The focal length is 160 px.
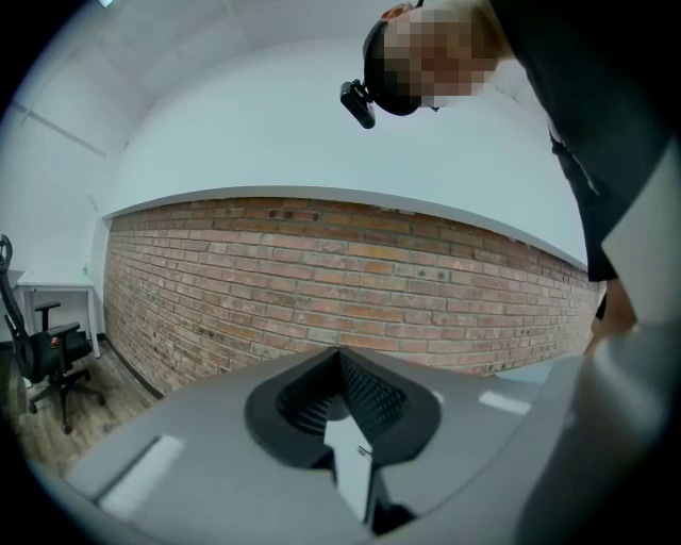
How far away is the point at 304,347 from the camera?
0.591 m

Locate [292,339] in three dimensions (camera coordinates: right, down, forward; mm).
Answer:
(-188, 265, 595)

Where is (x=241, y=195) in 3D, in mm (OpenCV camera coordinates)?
(-408, -318, 567)

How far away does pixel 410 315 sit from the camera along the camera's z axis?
57.9cm

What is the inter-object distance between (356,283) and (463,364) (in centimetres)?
61.1

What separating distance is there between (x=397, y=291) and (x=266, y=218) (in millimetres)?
607

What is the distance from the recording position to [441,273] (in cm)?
58.1

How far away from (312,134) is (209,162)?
0.471 m

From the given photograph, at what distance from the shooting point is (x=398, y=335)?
0.577 m

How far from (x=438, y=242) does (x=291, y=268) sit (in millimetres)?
602

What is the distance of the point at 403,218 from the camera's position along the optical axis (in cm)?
60.0

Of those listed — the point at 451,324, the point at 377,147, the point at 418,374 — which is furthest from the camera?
the point at 451,324

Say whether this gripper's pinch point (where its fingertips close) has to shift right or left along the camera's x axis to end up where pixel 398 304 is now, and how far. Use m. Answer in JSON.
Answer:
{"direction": "right", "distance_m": 0.214}

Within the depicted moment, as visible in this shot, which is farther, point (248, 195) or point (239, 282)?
point (239, 282)

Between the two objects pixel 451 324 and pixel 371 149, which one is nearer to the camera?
pixel 371 149

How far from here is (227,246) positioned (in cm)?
63.0

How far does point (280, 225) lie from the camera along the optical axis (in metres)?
0.623

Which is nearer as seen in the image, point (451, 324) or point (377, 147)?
point (377, 147)

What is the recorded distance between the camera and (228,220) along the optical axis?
2.087 feet

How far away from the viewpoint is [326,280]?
1.978ft

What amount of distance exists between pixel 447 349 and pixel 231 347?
3.071 ft

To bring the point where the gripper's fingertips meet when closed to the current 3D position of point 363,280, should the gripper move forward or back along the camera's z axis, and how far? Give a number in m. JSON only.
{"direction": "forward", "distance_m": 0.486}

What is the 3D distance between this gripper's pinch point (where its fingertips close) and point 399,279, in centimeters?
52.7

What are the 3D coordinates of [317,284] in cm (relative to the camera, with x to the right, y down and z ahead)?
(-8.4, 4.8, 60.4)

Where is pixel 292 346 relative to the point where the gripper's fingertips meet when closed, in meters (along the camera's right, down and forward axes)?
(-0.198, 0.243, 0.483)

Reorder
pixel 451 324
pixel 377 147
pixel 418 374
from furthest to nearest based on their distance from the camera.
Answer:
pixel 451 324, pixel 377 147, pixel 418 374

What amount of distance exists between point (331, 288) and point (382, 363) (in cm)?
52.3
